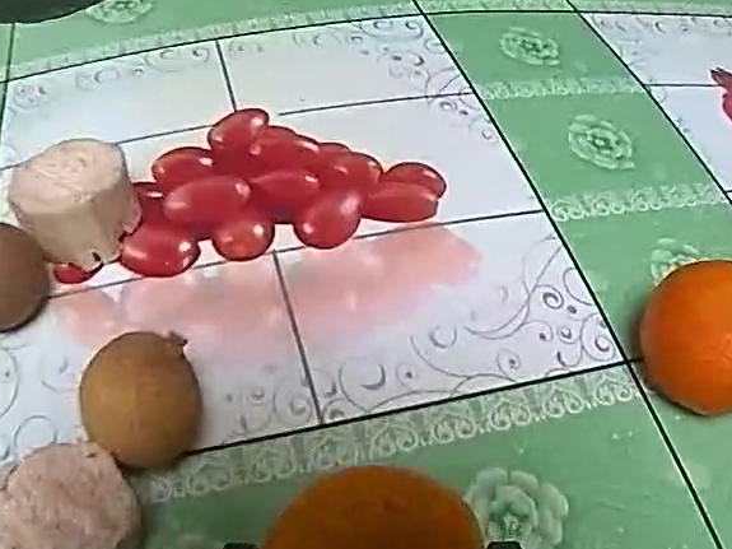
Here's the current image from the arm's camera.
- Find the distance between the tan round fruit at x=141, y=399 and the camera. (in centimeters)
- Roughly 13 cm.
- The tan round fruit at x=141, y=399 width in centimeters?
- Roughly 2 cm.
